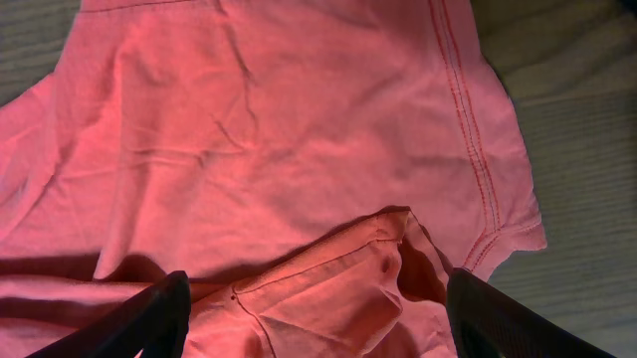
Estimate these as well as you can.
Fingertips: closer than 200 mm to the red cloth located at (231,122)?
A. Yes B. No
A. Yes
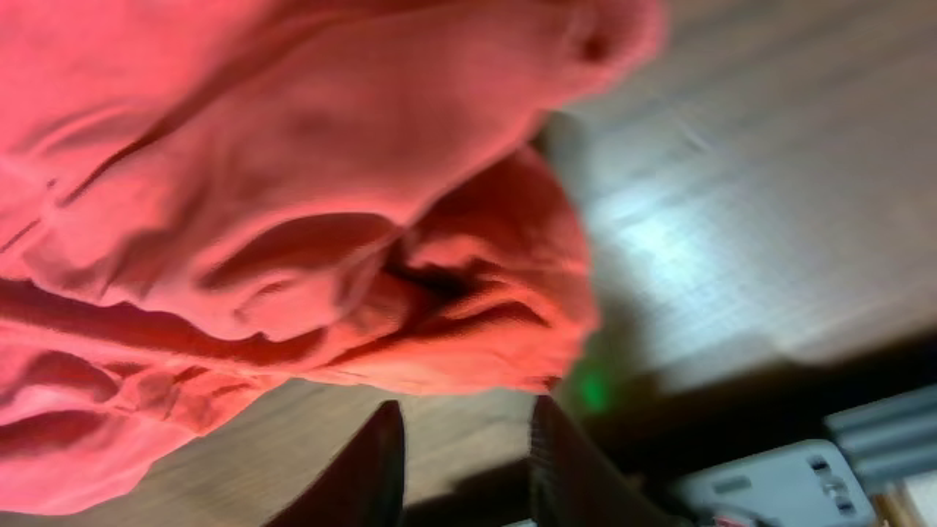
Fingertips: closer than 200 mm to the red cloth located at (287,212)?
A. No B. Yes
B. Yes
